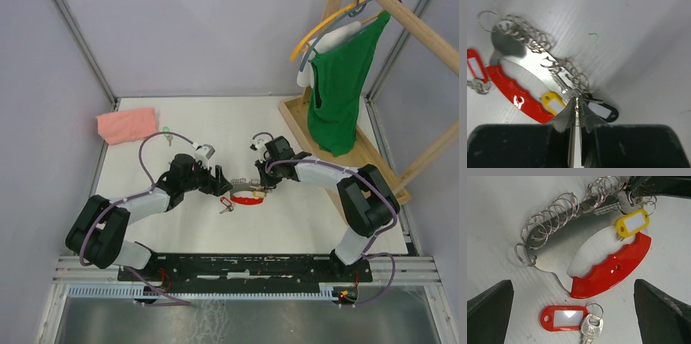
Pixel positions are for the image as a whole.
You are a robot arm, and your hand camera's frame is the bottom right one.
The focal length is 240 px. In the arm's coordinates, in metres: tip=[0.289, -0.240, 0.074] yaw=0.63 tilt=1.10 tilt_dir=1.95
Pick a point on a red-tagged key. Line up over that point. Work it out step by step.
Red-tagged key: pixel (571, 323)
Spot straight below the gripper: (540, 287)
Offset right in the picture ≈ 0.030 m
Offset up in the picture ≈ -0.032 m
Picture right, in the arm's axes = (cos(yaw), sin(yaw)) = (cos(0.63), sin(0.63)) = (0.808, 0.589)
Picture up, in the arm's axes = (-sin(yaw), cos(yaw)) = (-0.589, 0.808)
Move = offset right × picture right + offset up × picture up = 0.030 × (0.808, 0.589) + (-0.032) × (-0.589, 0.808) = (0.043, -0.008) m
New position = tip + move = (0.289, -0.240) + (0.043, -0.008) = (0.332, -0.248) m
Length of the move = √(0.043² + (-0.008)²) = 0.044 m
Lined up before the move (within 0.02 m)? 0.044 ≥ 0.02, so no
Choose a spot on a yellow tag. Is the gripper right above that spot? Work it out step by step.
Yellow tag: pixel (632, 223)
Spot straight below the gripper: (540, 287)
Offset right in the picture ≈ 0.099 m
Offset up in the picture ≈ 0.069 m
Picture right, in the arm's axes = (cos(yaw), sin(yaw)) = (cos(0.63), sin(0.63)) = (0.808, 0.589)
Picture up, in the arm's axes = (-sin(yaw), cos(yaw)) = (-0.589, 0.808)
Move = offset right × picture right + offset up × picture up = 0.099 × (0.808, 0.589) + 0.069 × (-0.589, 0.808) = (0.039, 0.114) m
New position = tip + move = (0.289, -0.240) + (0.039, 0.114) = (0.328, -0.126) m
Length of the move = √(0.039² + 0.114²) = 0.120 m
Lined up (within 0.02 m)? 0.120 ≥ 0.02, so no
